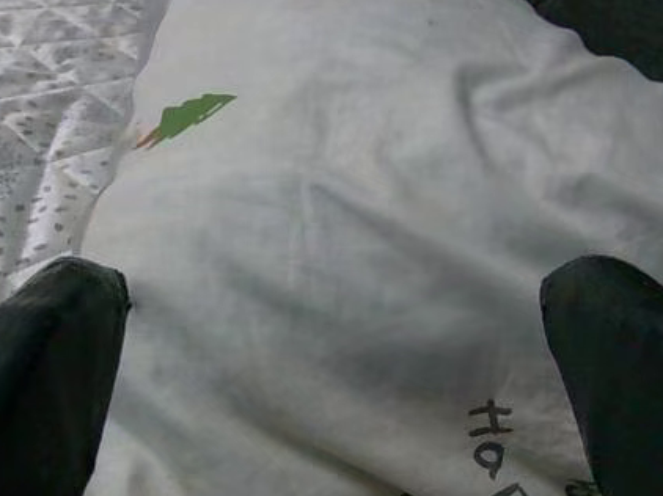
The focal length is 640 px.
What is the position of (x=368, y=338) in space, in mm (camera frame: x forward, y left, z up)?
(255, -14, -35)

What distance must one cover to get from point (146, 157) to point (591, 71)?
0.699ft

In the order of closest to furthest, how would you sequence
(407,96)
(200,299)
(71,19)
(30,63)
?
(200,299) → (407,96) → (30,63) → (71,19)

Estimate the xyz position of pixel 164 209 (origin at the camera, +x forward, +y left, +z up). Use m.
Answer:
(0.264, 0.070, 0.016)

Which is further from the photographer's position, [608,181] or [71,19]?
[71,19]

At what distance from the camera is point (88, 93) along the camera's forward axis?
0.559 meters

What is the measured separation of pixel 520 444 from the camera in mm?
279

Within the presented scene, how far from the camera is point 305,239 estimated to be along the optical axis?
0.830 feet

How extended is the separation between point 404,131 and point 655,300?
0.648 ft

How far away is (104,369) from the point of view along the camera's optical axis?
9.1cm

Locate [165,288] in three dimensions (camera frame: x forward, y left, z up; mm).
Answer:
(253, 66, -16)

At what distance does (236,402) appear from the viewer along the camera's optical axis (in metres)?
0.254

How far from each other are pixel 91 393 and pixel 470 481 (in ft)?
0.743

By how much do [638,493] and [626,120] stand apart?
238mm

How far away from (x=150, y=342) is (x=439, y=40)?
0.644 ft

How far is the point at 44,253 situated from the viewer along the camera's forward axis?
0.375m

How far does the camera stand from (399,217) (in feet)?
0.836

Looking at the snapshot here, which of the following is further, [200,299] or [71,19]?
[71,19]

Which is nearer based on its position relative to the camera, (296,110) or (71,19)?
(296,110)

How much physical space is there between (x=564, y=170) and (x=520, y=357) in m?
0.077

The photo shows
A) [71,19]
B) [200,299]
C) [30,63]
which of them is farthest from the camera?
[71,19]

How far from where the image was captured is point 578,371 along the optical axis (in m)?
0.095

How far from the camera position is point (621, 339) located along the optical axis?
84 mm
